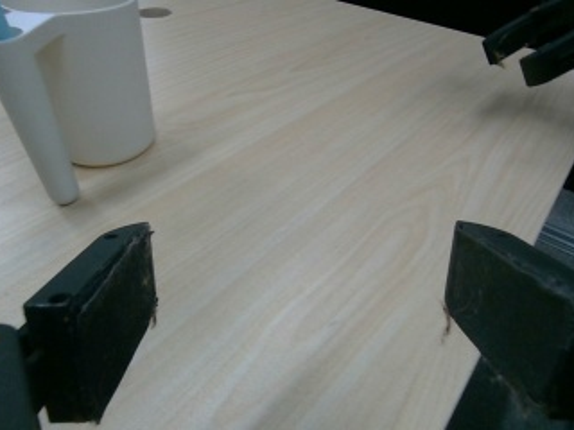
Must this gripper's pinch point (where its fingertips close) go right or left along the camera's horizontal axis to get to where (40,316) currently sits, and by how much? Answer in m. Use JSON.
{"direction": "left", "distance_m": 0.045}

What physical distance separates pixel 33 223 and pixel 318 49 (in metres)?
0.355

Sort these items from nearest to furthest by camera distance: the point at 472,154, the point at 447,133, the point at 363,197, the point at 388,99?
the point at 363,197, the point at 472,154, the point at 447,133, the point at 388,99

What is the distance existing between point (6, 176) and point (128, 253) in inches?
8.81

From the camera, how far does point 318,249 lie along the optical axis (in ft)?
0.710

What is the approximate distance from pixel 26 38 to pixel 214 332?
6.13 inches

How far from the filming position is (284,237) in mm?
222

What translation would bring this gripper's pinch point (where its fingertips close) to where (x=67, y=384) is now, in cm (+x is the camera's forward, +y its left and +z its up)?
(-5.0, 4.2, -2.1)

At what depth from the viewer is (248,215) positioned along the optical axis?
23.3 centimetres

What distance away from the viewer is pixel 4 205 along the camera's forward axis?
226 mm

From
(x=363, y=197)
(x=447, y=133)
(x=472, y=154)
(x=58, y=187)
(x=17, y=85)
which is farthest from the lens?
(x=447, y=133)

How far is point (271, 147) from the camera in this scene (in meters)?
0.290

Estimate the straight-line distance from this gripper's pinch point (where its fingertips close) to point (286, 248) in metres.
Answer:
0.103

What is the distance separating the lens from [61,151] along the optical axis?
0.206m

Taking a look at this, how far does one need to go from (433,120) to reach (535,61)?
3.24 inches

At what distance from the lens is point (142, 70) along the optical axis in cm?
24.3

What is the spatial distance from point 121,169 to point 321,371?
18.5 centimetres

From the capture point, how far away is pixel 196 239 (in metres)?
0.216

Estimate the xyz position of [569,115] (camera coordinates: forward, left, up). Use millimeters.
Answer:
(364, -258, 91)

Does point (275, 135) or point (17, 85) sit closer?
point (17, 85)

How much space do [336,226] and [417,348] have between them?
0.082 m

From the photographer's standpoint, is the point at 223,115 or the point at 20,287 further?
the point at 223,115

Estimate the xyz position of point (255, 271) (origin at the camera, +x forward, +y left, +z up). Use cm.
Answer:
(20.2, 1.6, -2.9)

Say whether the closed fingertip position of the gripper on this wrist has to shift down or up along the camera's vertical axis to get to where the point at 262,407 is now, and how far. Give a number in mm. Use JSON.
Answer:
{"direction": "down", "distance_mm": 68}

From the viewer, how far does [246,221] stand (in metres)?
0.229

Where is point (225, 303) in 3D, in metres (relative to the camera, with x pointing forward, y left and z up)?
(0.186, 0.030, -0.043)

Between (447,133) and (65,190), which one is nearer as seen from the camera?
(65,190)
